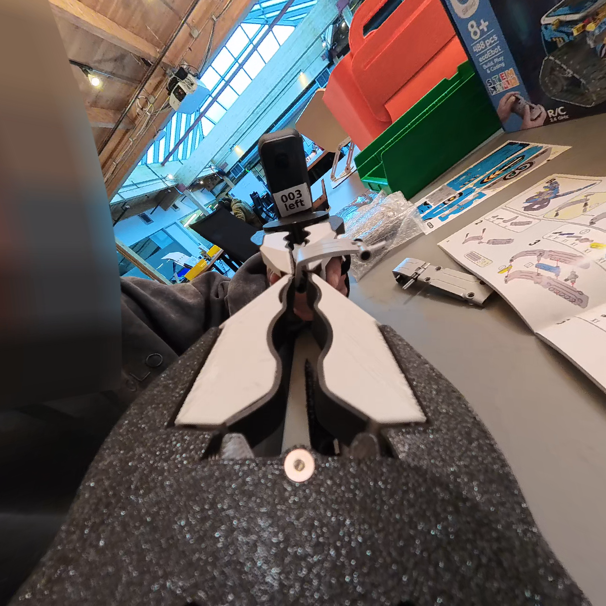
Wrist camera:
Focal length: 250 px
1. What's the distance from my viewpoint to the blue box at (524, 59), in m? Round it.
around 0.31 m
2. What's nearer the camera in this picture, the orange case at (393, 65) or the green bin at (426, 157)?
the green bin
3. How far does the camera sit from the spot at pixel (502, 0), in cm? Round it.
around 29 cm
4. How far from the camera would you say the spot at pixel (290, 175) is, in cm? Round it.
around 27 cm
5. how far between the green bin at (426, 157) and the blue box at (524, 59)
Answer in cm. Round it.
around 15 cm
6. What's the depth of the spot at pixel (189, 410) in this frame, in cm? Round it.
around 7 cm
